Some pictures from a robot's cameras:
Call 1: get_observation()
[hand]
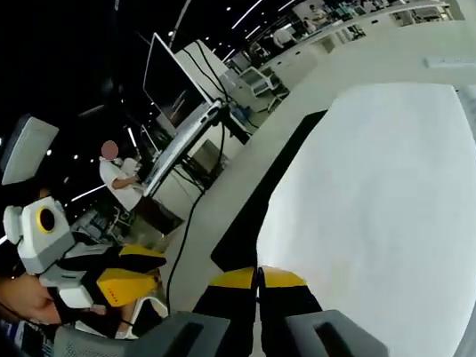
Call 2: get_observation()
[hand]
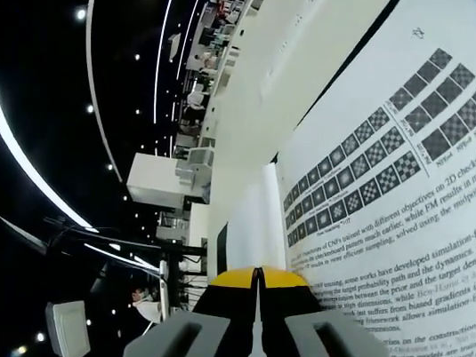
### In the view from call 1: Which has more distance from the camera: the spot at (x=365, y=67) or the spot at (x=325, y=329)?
For the spot at (x=325, y=329) versus the spot at (x=365, y=67), the deeper object is the spot at (x=365, y=67).

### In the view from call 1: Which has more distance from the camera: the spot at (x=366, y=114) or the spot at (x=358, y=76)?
Given the spot at (x=358, y=76) and the spot at (x=366, y=114), the farther one from the lens is the spot at (x=358, y=76).

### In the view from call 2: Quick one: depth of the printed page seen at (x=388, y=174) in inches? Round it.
The printed page seen at (x=388, y=174) has a depth from the camera of 2 in.

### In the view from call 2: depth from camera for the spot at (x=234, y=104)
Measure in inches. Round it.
The distance between the camera and the spot at (x=234, y=104) comes out to 19 in.

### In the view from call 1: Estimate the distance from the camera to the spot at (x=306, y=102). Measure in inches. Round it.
The distance from the camera to the spot at (x=306, y=102) is 16 in.

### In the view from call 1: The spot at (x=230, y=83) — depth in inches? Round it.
Seen from the camera, the spot at (x=230, y=83) lies at a depth of 131 in.

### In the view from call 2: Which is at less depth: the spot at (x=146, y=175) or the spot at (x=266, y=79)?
Checking the spot at (x=146, y=175) against the spot at (x=266, y=79), the one with less depth is the spot at (x=266, y=79).

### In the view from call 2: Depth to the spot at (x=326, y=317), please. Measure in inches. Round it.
In camera coordinates, the spot at (x=326, y=317) has a depth of 2 in.

